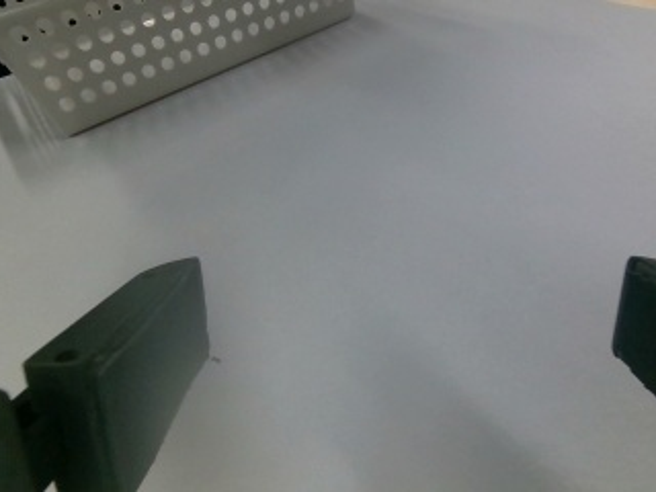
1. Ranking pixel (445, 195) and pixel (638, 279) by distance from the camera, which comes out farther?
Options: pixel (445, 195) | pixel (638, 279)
pixel (445, 195)
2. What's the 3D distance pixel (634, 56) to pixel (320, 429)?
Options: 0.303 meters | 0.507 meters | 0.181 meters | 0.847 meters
0.303 meters
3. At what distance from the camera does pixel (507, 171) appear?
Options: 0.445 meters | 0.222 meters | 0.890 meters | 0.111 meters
0.222 meters
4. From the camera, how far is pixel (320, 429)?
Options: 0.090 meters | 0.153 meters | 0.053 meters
0.153 meters
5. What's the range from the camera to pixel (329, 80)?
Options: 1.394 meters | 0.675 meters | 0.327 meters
0.327 meters
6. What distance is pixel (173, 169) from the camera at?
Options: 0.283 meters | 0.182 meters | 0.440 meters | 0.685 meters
0.283 meters
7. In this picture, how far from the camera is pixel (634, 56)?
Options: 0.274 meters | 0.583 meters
0.274 meters
